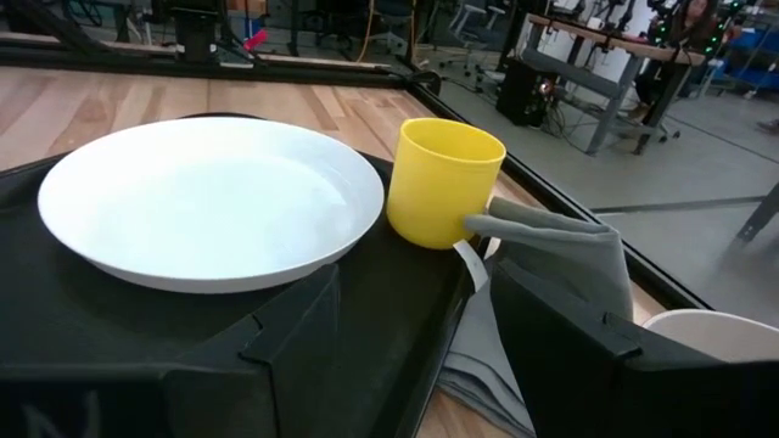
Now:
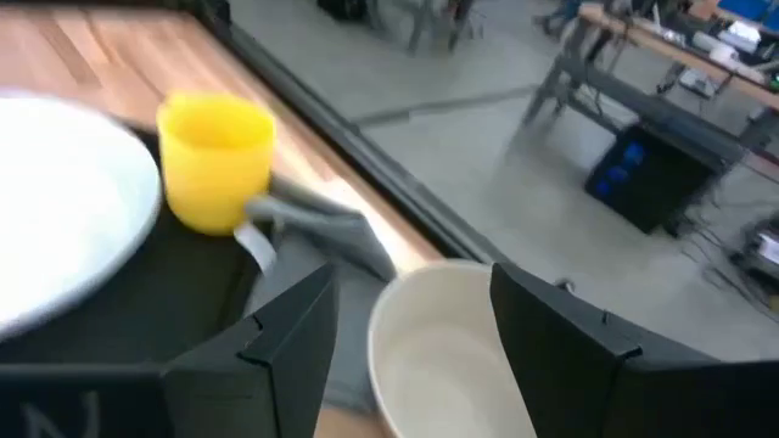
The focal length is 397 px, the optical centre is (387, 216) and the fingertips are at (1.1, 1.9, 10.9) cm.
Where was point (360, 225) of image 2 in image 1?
[608, 238]
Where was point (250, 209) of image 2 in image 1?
[469, 223]
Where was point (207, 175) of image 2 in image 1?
[433, 185]
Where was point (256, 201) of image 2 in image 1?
[477, 216]
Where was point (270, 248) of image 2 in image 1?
[483, 269]
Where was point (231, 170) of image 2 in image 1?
[458, 181]
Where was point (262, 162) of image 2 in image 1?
[489, 176]
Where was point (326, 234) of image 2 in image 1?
[557, 248]
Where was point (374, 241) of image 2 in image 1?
[620, 262]
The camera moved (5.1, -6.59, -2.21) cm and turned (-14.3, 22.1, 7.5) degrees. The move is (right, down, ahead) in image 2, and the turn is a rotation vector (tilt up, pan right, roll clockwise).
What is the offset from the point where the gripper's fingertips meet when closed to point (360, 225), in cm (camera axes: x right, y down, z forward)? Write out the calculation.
Match in image 1: (608, 238)
Lens distortion: small
Without the rotation = (608, 238) rotated by (14.3, -22.1, -7.5) degrees = (433, 123)
Shift in y = 123 - 225 = -102 px
Pixels from centre = 123 - 216 = -93 px
Depth = (focal length * move down - pixels from centre * move ahead) / shift = (397 * (-6.59) - (-93) * (-2.21)) / (-102) = (-2616.23 - 205.53) / (-102) = -2821.76 / (-102) = 27.7 cm
Right of the camera = (x - centre x) * depth / focal length = (360 - 387) * 27.7 / 397 = -1.9 cm
Down from the camera = (y - centre y) * depth / focal length = (225 - 216) * 27.7 / 397 = 0.6 cm
Offset = (right, down, depth) - fingertips = (-1.9, 0.6, 27.7) - (1.1, 1.9, 10.9) = (-3.0, -1.3, 16.8) cm
Between the fingers? no
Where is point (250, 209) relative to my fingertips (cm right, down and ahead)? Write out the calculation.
Match in image 1: (469, 223)
Lens distortion: small
Without the rotation = (469, 223) rotated by (14.3, -22.1, -7.5) degrees = (307, 121)
Shift in y = 121 - 209 = -88 px
Pixels from centre = 121 - 216 = -95 px
Depth = (focal length * move down - pixels from centre * move ahead) / shift = (397 * (-6.59) - (-95) * (-2.21)) / (-88) = (-2616.23 - 209.95) / (-88) = -2826.18 / (-88) = 32.1 cm
Right of the camera = (x - centre x) * depth / focal length = (250 - 387) * 32.1 / 397 = -11.1 cm
Down from the camera = (y - centre y) * depth / focal length = (209 - 216) * 32.1 / 397 = -0.6 cm
Offset = (right, down, depth) - fingertips = (-11.1, -0.6, 32.1) - (1.1, 1.9, 10.9) = (-12.2, -2.5, 21.2) cm
Between the fingers? no
